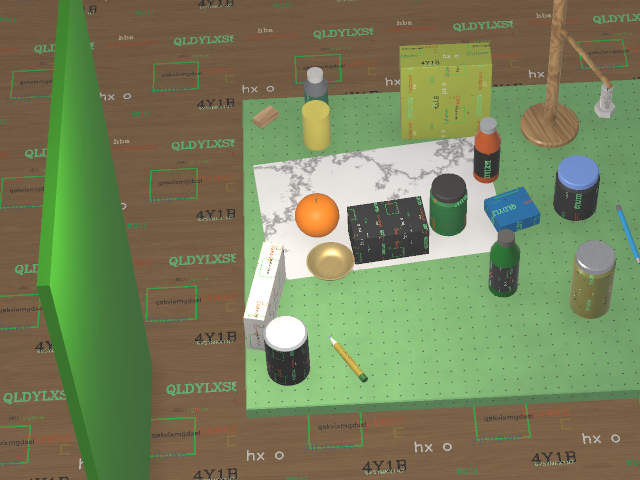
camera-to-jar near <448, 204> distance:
3.2 metres
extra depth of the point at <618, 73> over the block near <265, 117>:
1.3 metres
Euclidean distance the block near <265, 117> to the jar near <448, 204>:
0.4 metres
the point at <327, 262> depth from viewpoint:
3.3 metres
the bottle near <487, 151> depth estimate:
3.3 metres
